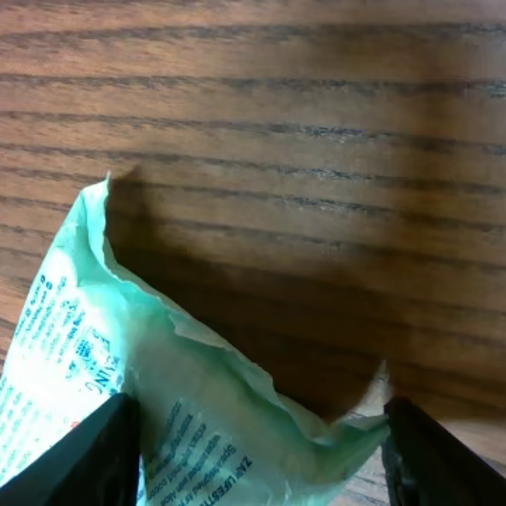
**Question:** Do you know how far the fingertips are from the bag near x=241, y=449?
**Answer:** around 1.2 cm

